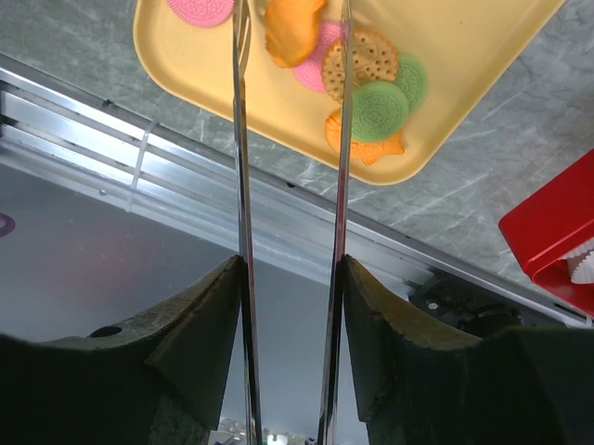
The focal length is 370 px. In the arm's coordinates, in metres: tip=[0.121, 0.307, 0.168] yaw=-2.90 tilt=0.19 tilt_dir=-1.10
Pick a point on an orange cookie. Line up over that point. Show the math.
Orange cookie: at (293, 20)
Going straight down, the gripper lands at: (308, 112)
Offset right in the picture ~ -0.007 m
Offset up in the picture ~ 0.065 m
Picture right, in the arm's axes = (cos(yaw), sin(yaw)) = (cos(-2.90), sin(-2.90)) = (-0.971, -0.239)
Picture up, in the arm's axes = (-sin(yaw), cos(yaw)) = (0.239, -0.971)
Move = offset right * picture right + offset up * picture up = -0.007 * (-0.971, -0.239) + 0.065 * (0.239, -0.971) = (0.022, -0.061) m
Target = tip + move = (0.121, 0.307) + (0.022, -0.061) = (0.143, 0.246) m
Length of the move = sqrt(0.022**2 + (-0.061)**2) = 0.065 m
Lined up before moving (within 0.02 m)? 0.065 >= 0.02, so no
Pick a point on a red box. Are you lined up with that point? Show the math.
Red box: at (551, 222)
Going straight down, the gripper lands at: (308, 112)
Offset right in the picture ~ 0.194 m
Offset up in the picture ~ -0.076 m
Picture right, in the arm's axes = (cos(yaw), sin(yaw)) = (cos(-2.90), sin(-2.90)) = (-0.971, -0.239)
Picture up, in the arm's axes = (-sin(yaw), cos(yaw)) = (0.239, -0.971)
Move = offset right * picture right + offset up * picture up = 0.194 * (-0.971, -0.239) + (-0.076) * (0.239, -0.971) = (-0.207, 0.027) m
Target = tip + move = (0.121, 0.307) + (-0.207, 0.027) = (-0.086, 0.334) m
Length of the move = sqrt((-0.207)**2 + 0.027**2) = 0.209 m
Lined up (within 0.02 m)? 0.209 >= 0.02, so no
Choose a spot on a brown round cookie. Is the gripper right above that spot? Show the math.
Brown round cookie: at (374, 51)
Going straight down, the gripper lands at: (308, 112)
Offset right in the picture ~ 0.042 m
Offset up in the picture ~ 0.047 m
Picture right, in the arm's axes = (cos(yaw), sin(yaw)) = (cos(-2.90), sin(-2.90)) = (-0.971, -0.239)
Picture up, in the arm's axes = (-sin(yaw), cos(yaw)) = (0.239, -0.971)
Move = offset right * picture right + offset up * picture up = 0.042 * (-0.971, -0.239) + 0.047 * (0.239, -0.971) = (-0.030, -0.056) m
Target = tip + move = (0.121, 0.307) + (-0.030, -0.056) = (0.091, 0.251) m
Length of the move = sqrt((-0.030)**2 + (-0.056)**2) = 0.064 m
Lined up (within 0.02 m)? 0.064 >= 0.02, so no
